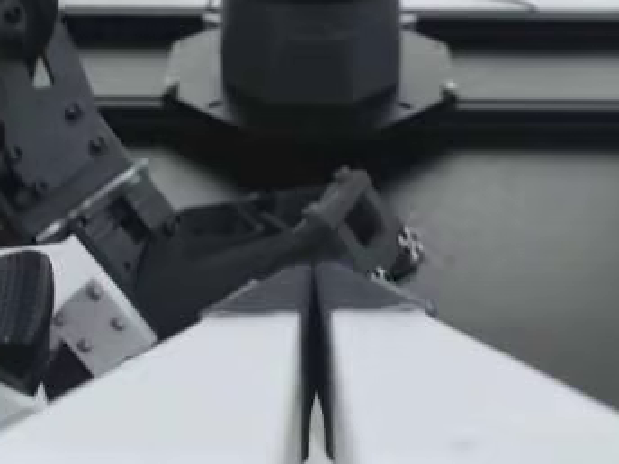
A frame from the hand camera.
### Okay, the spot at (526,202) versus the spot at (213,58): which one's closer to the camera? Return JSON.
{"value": "spot at (526,202)"}

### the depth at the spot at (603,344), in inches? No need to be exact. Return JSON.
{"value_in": 23}

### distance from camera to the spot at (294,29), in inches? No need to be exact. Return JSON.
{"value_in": 29}

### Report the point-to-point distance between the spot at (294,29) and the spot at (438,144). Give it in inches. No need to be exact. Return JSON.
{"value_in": 5}

